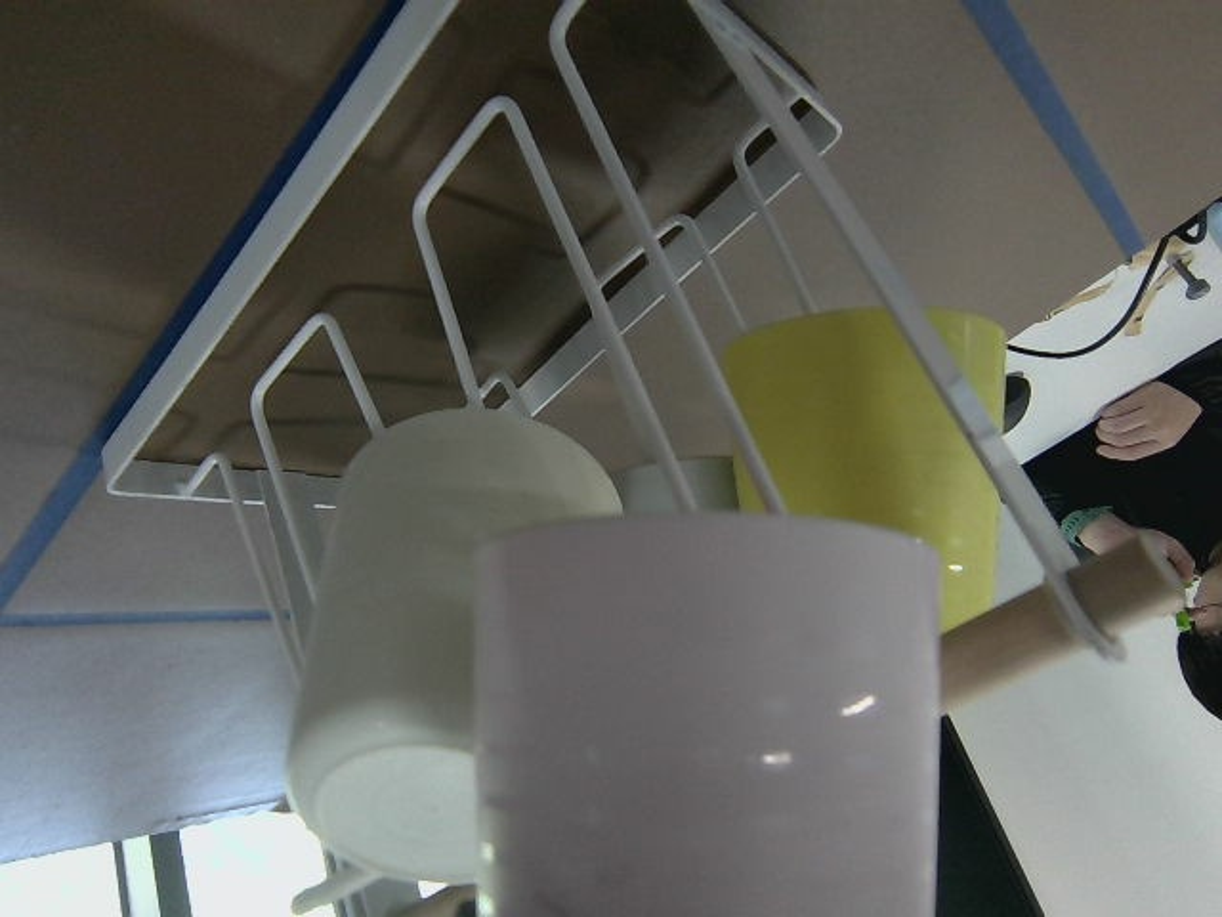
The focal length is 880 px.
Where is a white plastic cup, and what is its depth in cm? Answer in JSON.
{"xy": [707, 688], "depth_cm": 9.5}
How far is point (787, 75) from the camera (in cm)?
24.3
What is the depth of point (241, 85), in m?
0.20
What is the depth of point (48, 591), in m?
0.35
